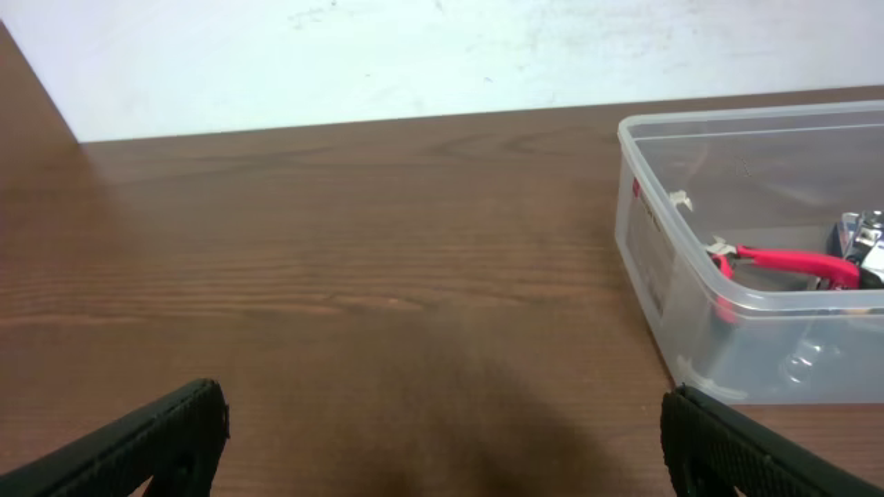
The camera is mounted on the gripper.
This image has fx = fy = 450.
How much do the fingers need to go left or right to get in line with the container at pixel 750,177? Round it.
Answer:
Right by 23 cm.
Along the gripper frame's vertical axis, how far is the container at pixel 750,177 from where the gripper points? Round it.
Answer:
Down by 3 cm.
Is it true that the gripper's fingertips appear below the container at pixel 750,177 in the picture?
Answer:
Yes.
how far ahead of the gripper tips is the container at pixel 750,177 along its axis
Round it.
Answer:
26 cm.
